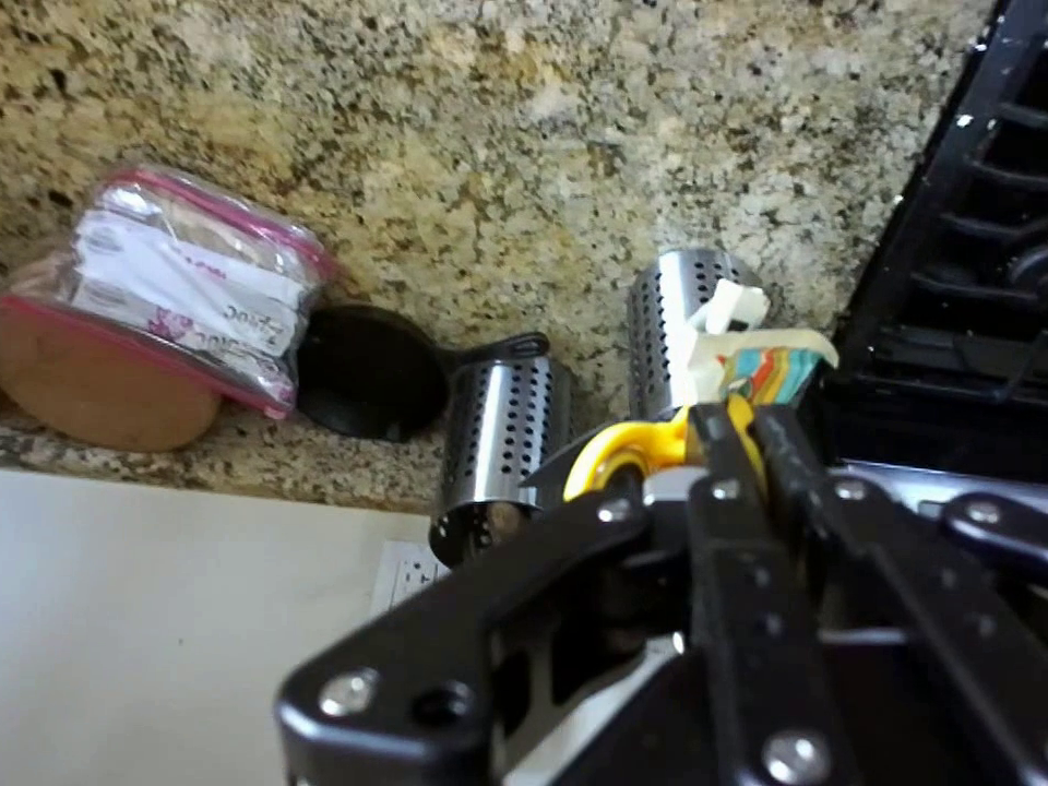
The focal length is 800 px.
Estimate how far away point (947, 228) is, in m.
0.635
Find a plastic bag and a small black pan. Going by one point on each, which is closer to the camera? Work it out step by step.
Plastic bag: at (187, 280), depth: about 60.3 cm
Small black pan: at (368, 370), depth: about 73.7 cm
Compare the depths: 60.3 < 73.7
Answer: plastic bag
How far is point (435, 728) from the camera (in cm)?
8.6
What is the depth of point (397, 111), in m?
0.591
